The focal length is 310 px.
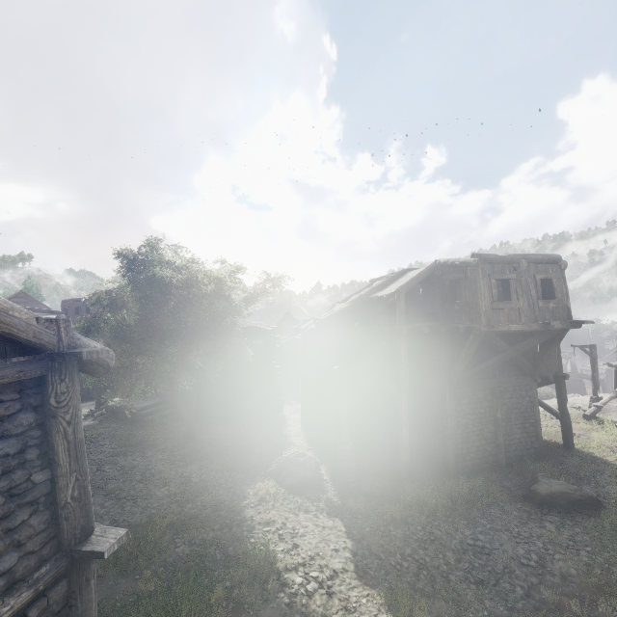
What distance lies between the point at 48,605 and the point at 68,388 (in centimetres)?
295

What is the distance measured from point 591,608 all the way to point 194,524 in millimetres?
10836

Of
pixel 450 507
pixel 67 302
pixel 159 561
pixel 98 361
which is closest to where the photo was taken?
pixel 98 361

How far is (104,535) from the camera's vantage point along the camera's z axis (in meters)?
4.80

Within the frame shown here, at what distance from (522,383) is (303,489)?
1160cm

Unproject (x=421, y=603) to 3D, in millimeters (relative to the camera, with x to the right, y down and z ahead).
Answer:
(2775, 7216, 7559)

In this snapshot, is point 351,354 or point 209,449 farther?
point 351,354

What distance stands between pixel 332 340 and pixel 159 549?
1020cm

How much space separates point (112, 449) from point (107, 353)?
14.6 m

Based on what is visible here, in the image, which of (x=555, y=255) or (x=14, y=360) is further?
(x=555, y=255)

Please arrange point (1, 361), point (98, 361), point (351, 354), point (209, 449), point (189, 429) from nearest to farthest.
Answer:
point (1, 361), point (98, 361), point (209, 449), point (189, 429), point (351, 354)

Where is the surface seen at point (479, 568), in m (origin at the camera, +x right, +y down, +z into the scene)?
(4.94, 7.51, 8.91)

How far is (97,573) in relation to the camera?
26.2 ft

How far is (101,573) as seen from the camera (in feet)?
26.2

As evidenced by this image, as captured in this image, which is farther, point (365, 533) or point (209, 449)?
point (209, 449)

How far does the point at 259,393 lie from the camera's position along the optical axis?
2541 cm

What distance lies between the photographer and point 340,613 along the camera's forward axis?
7.28m

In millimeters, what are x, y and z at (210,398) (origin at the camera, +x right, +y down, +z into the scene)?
(-7370, 6789, 23234)

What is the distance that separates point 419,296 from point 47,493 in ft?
71.4

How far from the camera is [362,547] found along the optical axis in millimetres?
9328

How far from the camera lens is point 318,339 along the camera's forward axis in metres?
17.5

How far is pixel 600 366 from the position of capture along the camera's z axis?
45344 millimetres

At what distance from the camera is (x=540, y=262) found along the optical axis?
44.0 ft
